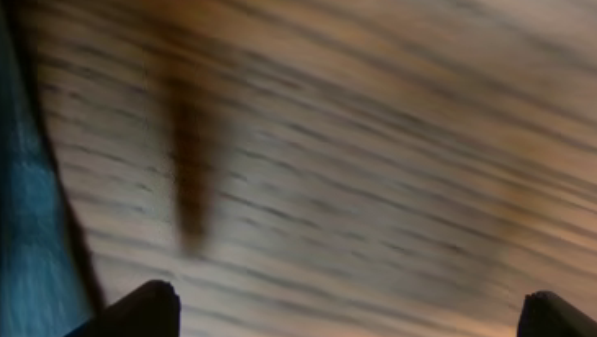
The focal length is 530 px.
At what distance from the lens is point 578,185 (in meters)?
0.10

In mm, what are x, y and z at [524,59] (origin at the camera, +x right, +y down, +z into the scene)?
(37, -18, 83)

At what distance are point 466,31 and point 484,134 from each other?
20mm

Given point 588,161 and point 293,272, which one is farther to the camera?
point 293,272

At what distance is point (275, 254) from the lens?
4.36 inches

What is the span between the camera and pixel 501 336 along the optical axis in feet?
0.40

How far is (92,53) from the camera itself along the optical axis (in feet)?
0.29

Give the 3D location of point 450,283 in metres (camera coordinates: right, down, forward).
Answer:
(0.033, 0.025, 0.113)

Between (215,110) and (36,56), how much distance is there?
0.03 meters

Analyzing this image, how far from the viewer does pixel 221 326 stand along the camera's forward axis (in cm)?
12.4

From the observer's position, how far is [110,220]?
0.11 metres

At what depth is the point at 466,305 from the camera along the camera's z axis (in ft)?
0.38

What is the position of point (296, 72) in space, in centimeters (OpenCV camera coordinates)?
(0.0, -1.6, 8.7)

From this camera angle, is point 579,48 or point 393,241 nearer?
point 579,48

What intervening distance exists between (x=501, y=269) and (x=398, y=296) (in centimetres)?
2.3

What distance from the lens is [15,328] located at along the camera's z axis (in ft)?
0.38

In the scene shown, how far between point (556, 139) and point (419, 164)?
0.03 meters

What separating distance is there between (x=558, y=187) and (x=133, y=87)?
7.9 centimetres

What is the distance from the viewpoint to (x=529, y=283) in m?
0.11

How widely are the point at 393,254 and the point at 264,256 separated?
0.03m

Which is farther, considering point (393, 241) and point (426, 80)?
point (393, 241)
